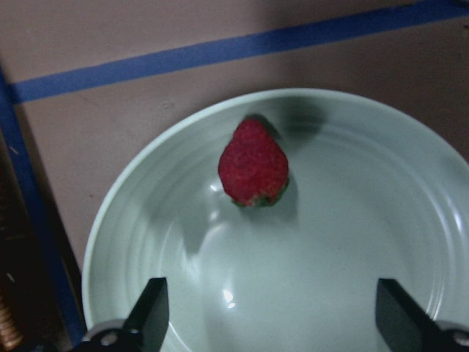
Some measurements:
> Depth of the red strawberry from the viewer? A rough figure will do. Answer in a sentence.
The distance between the lens and the red strawberry is 5 inches.
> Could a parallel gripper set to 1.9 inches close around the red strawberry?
Yes
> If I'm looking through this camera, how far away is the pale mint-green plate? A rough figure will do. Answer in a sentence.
From the look of it, the pale mint-green plate is 7 inches from the camera.
